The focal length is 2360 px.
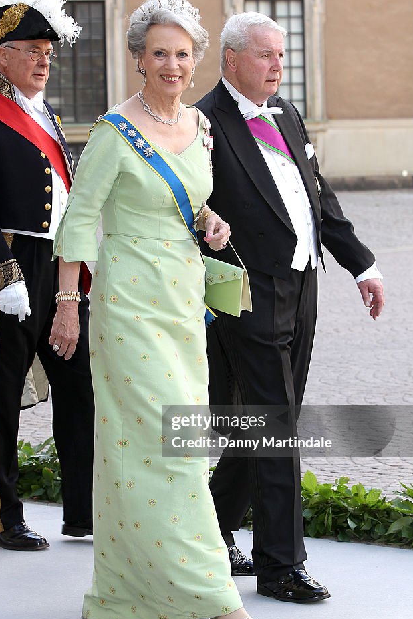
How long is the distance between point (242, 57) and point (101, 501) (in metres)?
1.64

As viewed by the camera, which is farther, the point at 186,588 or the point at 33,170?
the point at 33,170

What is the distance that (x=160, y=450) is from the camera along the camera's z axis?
667 centimetres

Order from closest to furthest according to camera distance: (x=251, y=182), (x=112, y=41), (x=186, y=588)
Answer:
(x=186, y=588) < (x=251, y=182) < (x=112, y=41)

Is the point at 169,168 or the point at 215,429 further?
the point at 215,429

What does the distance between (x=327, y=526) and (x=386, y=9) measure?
3784 cm

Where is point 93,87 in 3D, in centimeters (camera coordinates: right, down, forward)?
(-227, -444, 4733)

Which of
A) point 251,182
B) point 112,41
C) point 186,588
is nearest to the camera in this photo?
point 186,588

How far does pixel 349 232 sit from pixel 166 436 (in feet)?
5.98

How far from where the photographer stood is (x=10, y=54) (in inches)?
342

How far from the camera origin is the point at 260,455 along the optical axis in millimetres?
7604

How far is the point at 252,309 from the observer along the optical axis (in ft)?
24.8

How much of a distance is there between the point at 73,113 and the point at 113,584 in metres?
41.2

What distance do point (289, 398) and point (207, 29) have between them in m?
37.4

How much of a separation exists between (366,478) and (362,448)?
1.05 metres

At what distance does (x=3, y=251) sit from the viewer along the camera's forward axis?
8212 mm

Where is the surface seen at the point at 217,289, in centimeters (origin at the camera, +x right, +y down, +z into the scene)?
(3, -6, 718)

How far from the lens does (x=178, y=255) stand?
6.86 meters

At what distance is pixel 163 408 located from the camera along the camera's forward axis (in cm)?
665

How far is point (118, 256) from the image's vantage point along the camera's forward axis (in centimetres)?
679

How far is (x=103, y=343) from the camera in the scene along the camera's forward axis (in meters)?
6.82

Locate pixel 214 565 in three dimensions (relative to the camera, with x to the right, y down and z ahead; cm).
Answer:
(2, 71, 653)

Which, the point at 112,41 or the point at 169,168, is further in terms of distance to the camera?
the point at 112,41
